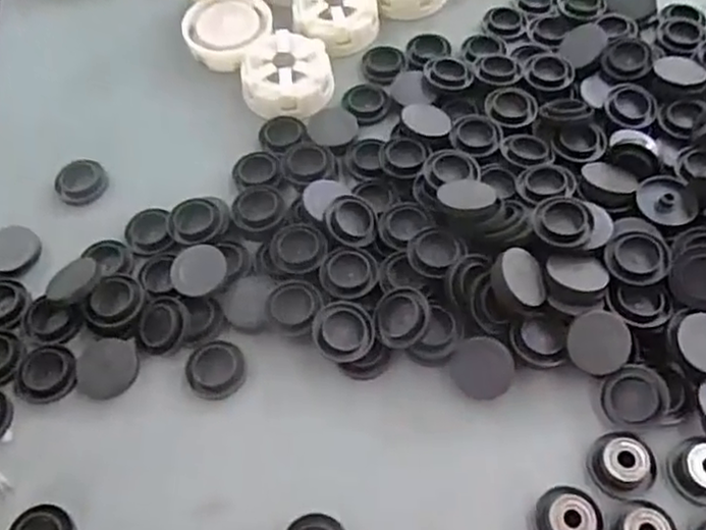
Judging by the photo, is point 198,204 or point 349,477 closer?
point 349,477

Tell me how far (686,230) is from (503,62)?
17.4 cm

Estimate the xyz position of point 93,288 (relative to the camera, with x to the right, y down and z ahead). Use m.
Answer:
(-0.148, 0.014, 0.407)

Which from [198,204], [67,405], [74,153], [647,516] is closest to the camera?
[647,516]

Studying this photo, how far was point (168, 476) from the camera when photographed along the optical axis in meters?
0.367

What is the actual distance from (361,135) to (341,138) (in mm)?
16

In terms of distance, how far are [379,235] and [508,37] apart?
0.654ft

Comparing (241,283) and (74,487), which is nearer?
(74,487)

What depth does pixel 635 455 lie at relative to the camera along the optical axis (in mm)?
350

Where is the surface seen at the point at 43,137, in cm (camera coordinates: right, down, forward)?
(-21.0, -8.7, 48.3)

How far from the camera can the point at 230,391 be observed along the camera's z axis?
0.391 meters

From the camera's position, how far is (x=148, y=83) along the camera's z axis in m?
0.510

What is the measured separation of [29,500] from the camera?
1.191 ft

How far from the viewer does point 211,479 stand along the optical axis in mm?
365

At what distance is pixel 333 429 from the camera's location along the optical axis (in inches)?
14.77

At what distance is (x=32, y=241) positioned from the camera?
441 mm

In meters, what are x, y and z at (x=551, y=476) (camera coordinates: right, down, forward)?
(0.100, 0.106, 0.357)

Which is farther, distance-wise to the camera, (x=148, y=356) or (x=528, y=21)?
(x=528, y=21)

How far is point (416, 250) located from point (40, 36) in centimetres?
34.8

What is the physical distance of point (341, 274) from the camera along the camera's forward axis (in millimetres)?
408

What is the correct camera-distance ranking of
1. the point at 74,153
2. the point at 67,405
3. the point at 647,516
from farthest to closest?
the point at 74,153 → the point at 67,405 → the point at 647,516

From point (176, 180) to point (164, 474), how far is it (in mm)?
190

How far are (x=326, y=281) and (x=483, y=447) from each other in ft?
0.407
